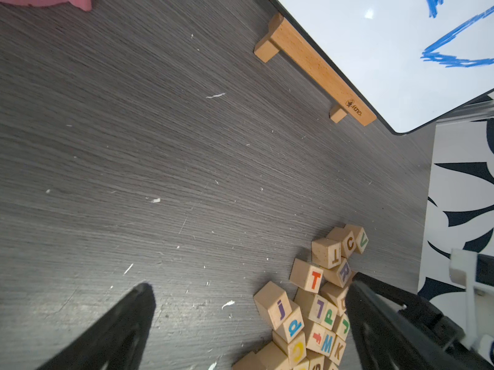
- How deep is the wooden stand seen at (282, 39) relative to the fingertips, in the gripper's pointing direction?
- Looking down the gripper's axis, the fingertips are behind the wooden stand by 181 mm.
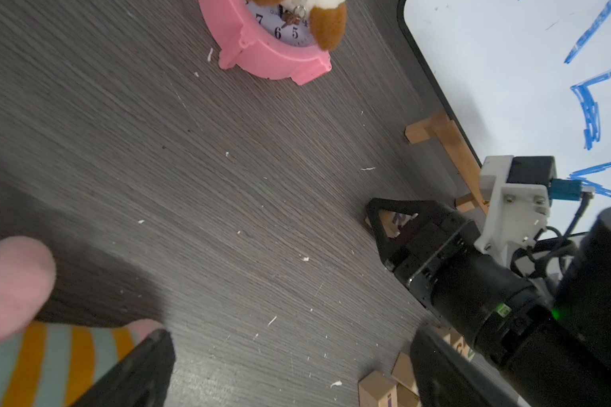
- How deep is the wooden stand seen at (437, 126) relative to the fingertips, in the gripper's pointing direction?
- Looking down the gripper's axis, the fingertips are behind the wooden stand by 218 mm.
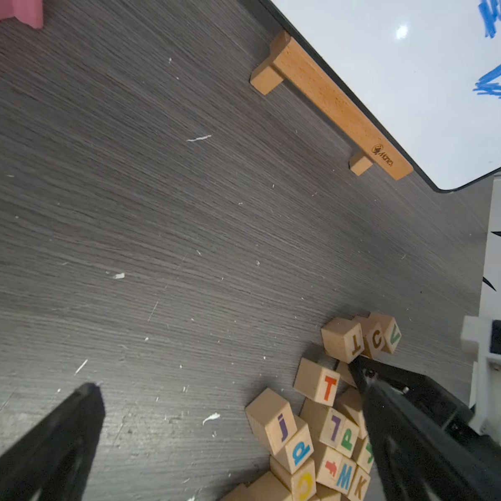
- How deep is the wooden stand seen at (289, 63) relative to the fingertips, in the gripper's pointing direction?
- Looking down the gripper's axis, the fingertips are behind the wooden stand by 183 mm.
